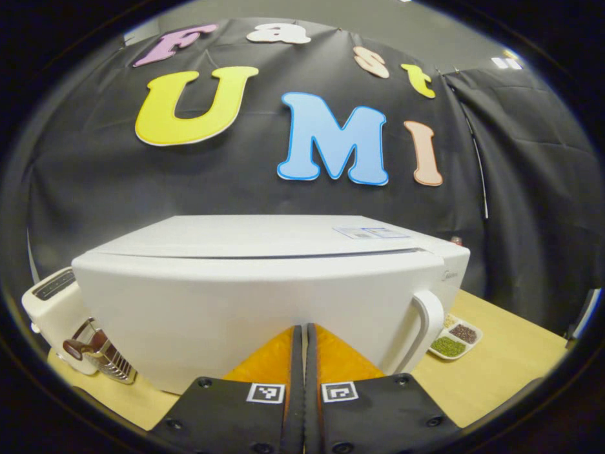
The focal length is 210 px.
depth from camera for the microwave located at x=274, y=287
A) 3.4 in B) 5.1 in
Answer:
B
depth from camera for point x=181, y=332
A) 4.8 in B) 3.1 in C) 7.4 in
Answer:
A
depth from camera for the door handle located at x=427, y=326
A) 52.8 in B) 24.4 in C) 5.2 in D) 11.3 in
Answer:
C
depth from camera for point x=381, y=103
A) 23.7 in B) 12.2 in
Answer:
A
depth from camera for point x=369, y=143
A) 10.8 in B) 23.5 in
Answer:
B
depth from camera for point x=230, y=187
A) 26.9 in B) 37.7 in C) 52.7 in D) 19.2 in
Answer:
D
